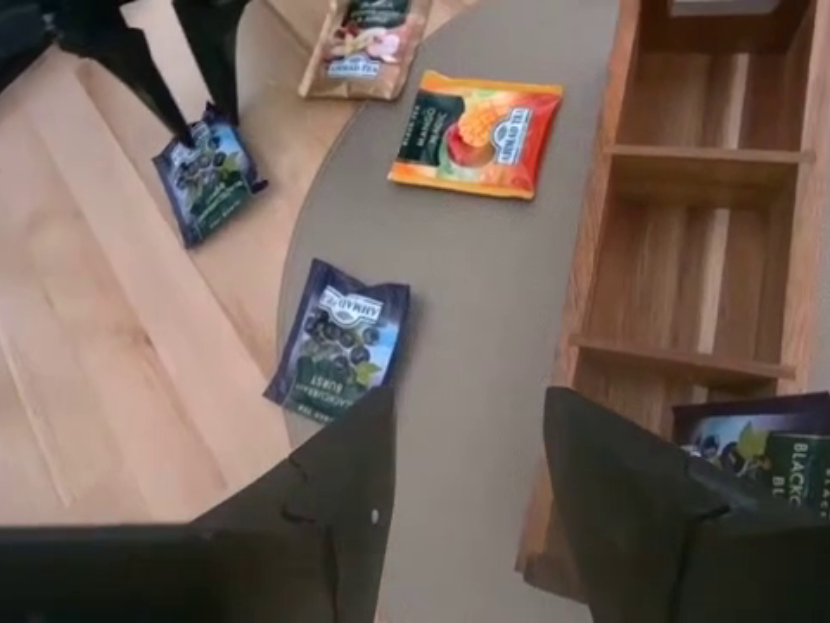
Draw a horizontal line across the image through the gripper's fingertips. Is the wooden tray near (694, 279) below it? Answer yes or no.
No

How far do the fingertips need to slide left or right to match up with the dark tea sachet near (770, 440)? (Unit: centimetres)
right: 9.3

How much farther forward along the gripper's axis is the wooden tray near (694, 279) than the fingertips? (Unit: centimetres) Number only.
12.6

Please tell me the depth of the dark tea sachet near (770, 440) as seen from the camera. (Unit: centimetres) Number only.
16.5

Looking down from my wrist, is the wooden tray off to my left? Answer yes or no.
No

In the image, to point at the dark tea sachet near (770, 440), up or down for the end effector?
down

